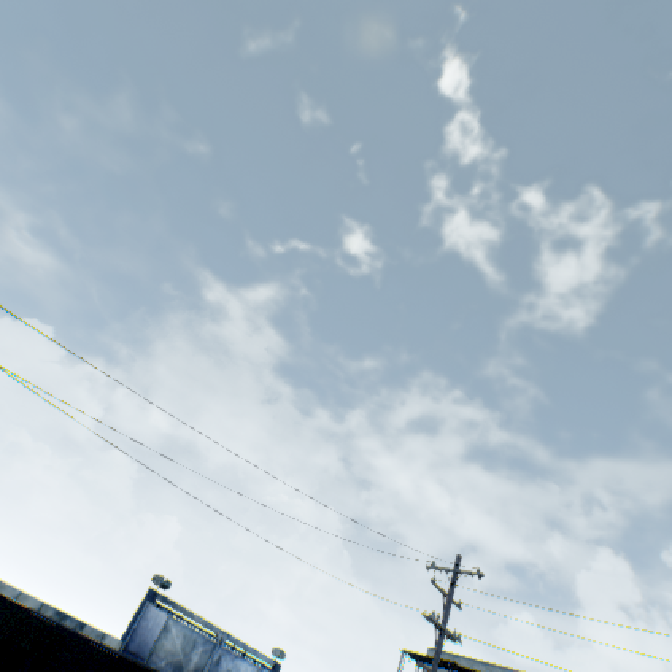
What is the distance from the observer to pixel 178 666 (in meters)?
28.9

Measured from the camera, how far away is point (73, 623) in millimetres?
25459

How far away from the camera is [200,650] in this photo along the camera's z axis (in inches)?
1183

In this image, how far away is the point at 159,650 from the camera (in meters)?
28.3

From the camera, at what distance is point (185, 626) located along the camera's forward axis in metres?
29.6

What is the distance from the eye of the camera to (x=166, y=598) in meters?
29.3
